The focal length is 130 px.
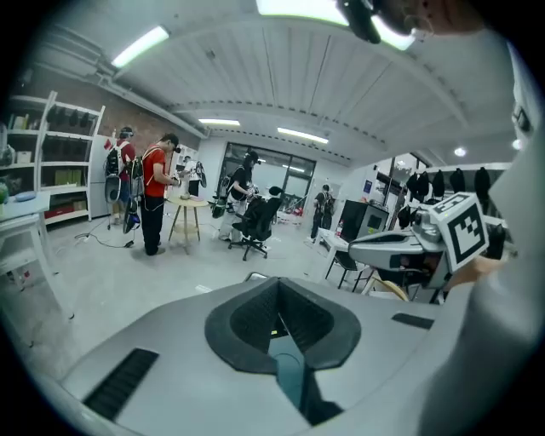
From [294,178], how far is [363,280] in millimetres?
3610

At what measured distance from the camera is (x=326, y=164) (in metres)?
4.146

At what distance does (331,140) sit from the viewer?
3050 millimetres

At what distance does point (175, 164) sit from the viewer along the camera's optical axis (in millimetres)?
3248

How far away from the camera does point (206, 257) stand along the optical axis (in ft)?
5.310

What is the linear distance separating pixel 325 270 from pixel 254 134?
4602mm

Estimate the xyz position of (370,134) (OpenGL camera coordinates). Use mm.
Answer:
(2076, 1796, -2121)

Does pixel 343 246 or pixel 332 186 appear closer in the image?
pixel 343 246

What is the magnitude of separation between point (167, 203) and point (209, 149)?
2472mm

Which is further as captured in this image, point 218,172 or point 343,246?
point 218,172

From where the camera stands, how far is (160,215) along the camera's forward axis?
120.0 centimetres

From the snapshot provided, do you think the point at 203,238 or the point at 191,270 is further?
the point at 203,238

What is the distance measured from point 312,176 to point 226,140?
11.165 ft

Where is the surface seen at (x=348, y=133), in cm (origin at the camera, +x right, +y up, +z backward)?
(155.3, 176.6, -221.9)

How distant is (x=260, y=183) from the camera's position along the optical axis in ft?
14.644

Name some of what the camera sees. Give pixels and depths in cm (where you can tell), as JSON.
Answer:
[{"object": "round stool table", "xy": [187, 205], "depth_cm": 139.7}, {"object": "thin teal sheet", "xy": [291, 379]}]

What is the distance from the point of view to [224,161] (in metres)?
4.426

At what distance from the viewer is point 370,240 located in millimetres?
185
